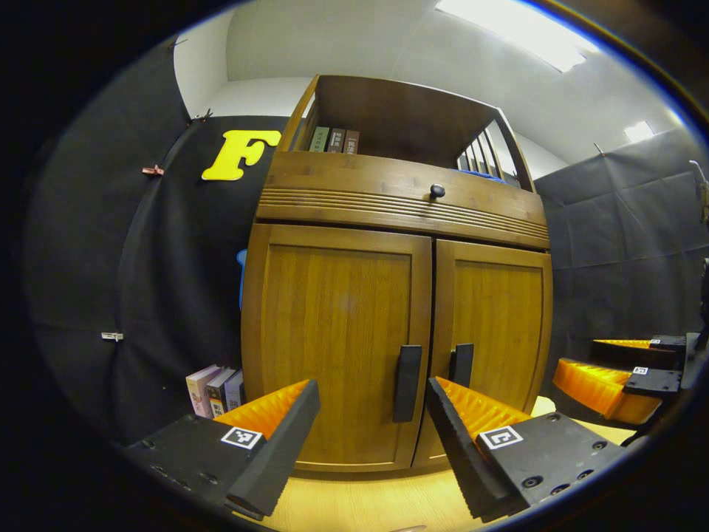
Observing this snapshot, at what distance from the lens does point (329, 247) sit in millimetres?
344

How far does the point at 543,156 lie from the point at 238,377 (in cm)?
273.9

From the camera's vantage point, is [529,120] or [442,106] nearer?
[442,106]

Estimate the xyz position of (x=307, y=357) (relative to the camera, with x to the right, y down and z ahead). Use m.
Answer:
(-0.071, 0.150, 0.318)

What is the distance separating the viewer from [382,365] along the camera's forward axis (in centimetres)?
32.5

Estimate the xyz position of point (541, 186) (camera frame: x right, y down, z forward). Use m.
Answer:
(1.074, -0.538, 0.982)

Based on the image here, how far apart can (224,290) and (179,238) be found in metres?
0.289

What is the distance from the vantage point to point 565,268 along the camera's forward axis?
0.839 meters

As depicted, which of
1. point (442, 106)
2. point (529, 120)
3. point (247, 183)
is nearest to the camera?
point (442, 106)

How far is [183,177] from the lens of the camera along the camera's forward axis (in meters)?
0.714

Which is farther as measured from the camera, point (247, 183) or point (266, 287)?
point (247, 183)

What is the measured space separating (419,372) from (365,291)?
0.155 meters

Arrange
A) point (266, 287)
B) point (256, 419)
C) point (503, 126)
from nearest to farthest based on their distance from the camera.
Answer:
point (256, 419) < point (266, 287) < point (503, 126)

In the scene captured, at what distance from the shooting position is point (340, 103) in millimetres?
594

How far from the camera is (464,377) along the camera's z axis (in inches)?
11.25

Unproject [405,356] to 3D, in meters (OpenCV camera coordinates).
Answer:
(0.066, 0.139, 0.292)

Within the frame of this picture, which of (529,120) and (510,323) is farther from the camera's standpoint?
(529,120)

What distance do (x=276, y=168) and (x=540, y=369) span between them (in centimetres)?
66.3

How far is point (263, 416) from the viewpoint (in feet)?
0.300

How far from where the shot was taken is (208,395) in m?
0.398

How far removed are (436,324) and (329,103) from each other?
779 millimetres

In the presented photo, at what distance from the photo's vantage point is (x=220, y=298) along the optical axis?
0.704 m

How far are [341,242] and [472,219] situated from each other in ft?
0.764
